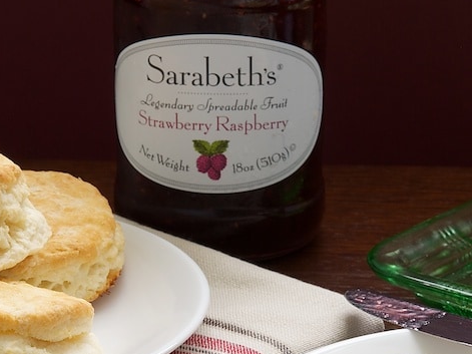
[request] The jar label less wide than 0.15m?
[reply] yes
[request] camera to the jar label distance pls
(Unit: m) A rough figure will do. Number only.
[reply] 0.72
